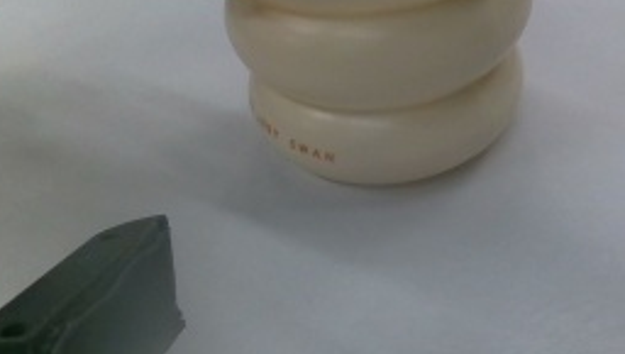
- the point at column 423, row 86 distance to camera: 0.15 m
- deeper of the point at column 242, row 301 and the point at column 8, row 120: the point at column 8, row 120
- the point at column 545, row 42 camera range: 0.24 m
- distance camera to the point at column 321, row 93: 0.16 m
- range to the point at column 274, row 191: 0.20 m
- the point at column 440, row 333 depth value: 0.14 m
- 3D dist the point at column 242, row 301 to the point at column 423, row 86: 0.08 m
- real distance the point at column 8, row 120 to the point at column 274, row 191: 0.15 m
